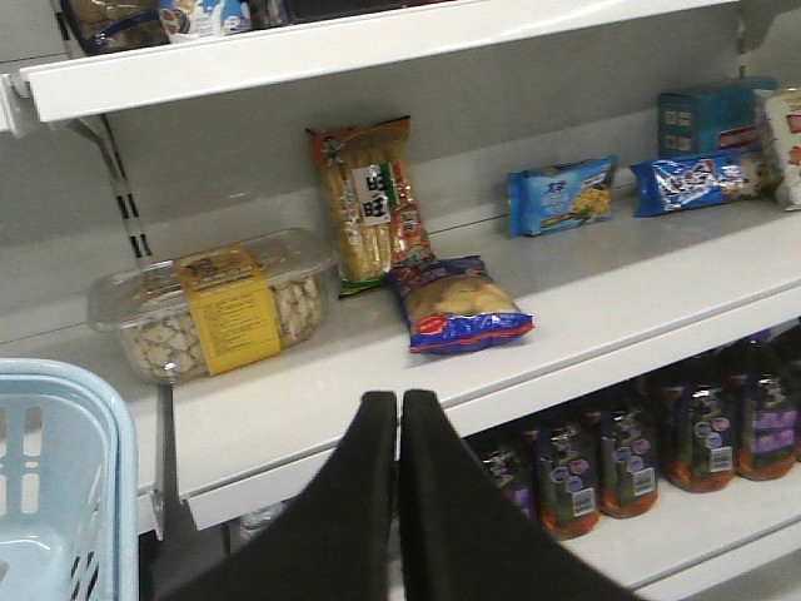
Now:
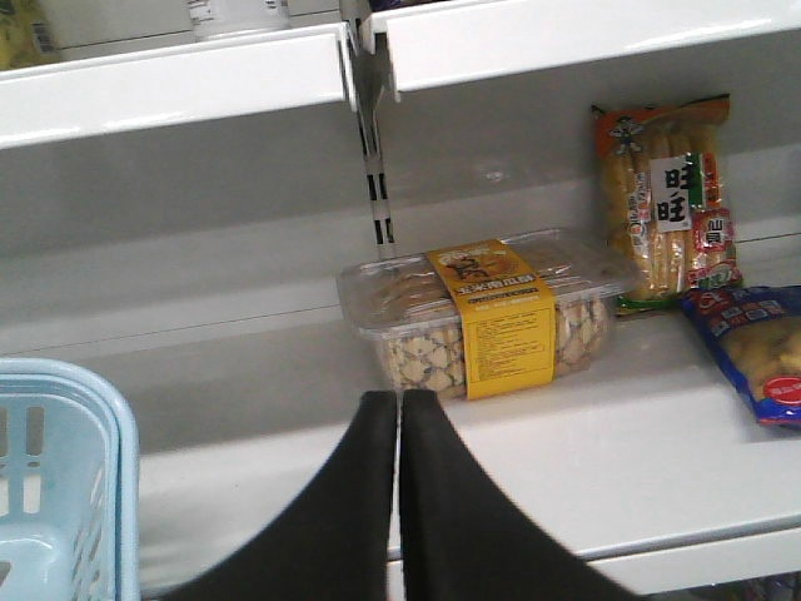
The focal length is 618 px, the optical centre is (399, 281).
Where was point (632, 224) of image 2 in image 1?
[345, 221]
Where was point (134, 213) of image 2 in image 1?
out of view
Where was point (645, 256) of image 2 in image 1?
[357, 245]
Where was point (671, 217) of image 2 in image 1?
[375, 213]
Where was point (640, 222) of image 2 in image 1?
[351, 219]
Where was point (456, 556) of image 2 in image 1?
on the gripper
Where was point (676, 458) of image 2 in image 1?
[359, 386]
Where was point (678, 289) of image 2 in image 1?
[388, 269]
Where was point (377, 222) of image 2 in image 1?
[133, 238]
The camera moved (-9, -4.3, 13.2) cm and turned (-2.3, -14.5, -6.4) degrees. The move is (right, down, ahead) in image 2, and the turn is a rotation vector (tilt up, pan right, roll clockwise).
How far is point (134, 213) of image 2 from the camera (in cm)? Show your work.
In image 1: out of view, so can't triangulate
Depth by eye ≈ 64.6 cm
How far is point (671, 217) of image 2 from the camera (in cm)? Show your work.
In image 1: (375, 213)
Lens distortion: small
Without the rotation = (375, 213) rotated by (2.3, 14.5, 6.4) degrees = (543, 192)
Parallax in x = 543 − 671 = -128 px
Pixels from centre = 543 − 399 = 144 px
Depth = (focal length × move right − pixels from centre × move ahead) / parallax = (618 × (-9) − 144 × 13.2) / (-128) = (-5562 − 1900.8) / (-128) = -7462.8 / (-128) = 58.3 cm
